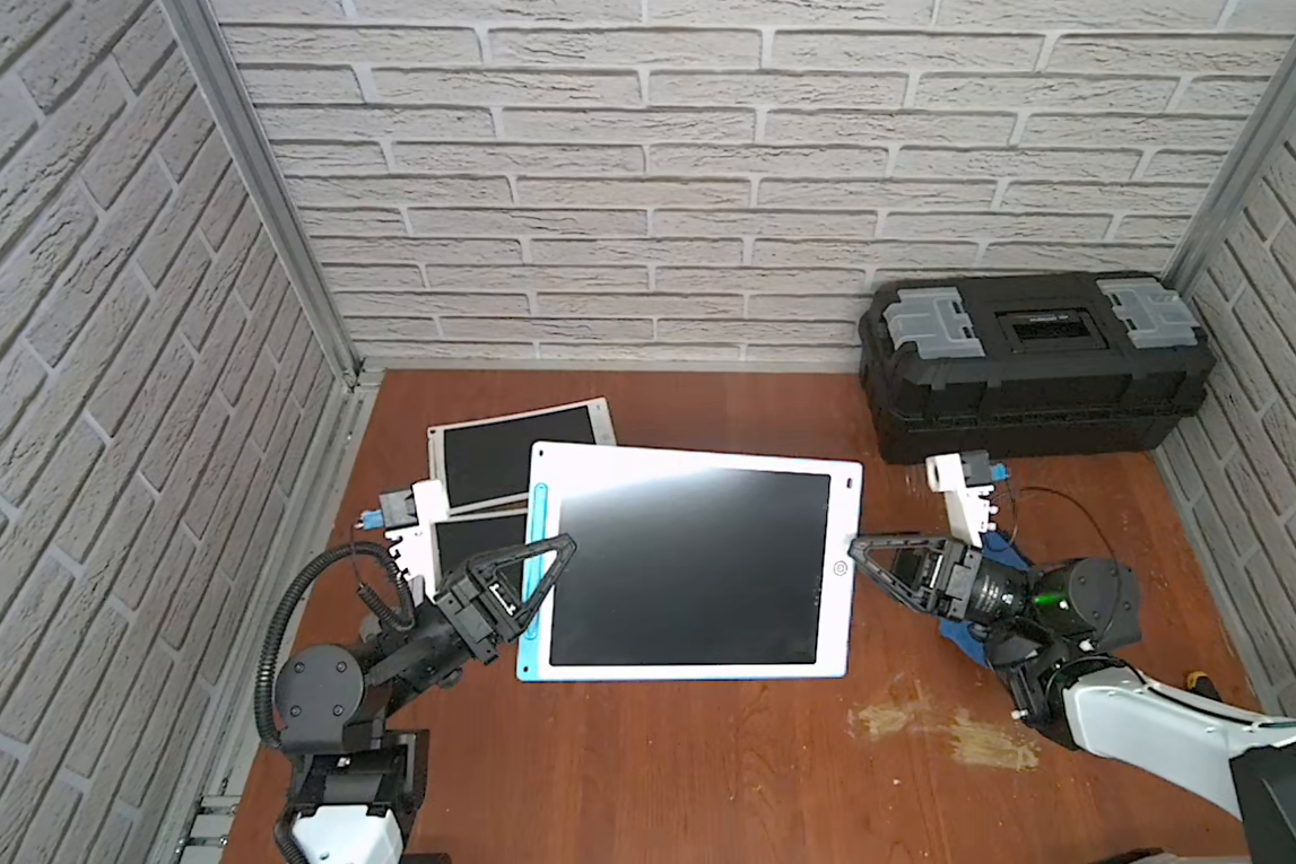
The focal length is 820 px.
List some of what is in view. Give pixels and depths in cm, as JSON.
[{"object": "black plastic toolbox", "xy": [1057, 365], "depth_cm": 103.0}]
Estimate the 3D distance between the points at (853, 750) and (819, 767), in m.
0.045
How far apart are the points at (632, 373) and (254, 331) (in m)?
0.510
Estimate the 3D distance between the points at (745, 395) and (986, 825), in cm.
63.0
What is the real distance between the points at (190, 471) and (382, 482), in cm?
24.8
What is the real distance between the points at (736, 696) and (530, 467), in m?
0.420
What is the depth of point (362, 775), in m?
0.581
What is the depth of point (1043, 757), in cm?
87.0
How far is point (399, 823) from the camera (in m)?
0.577
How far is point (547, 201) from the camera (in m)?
1.057
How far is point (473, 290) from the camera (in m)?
1.177
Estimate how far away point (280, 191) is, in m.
1.019
